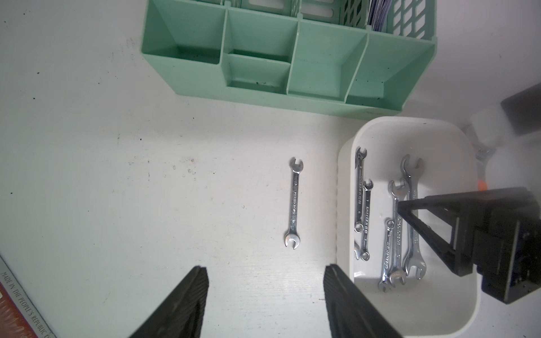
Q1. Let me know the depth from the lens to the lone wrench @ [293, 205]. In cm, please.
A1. Maybe 28.2 cm.

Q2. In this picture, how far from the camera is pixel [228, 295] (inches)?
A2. The depth is 10.6 in.

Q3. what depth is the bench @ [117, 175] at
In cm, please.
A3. Close to 26.9 cm.

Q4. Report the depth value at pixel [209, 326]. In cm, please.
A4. Depth: 26.5 cm.

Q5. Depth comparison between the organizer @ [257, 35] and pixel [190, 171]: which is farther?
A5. Pixel [190, 171] is the more distant one.

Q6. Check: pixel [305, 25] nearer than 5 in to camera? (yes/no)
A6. No

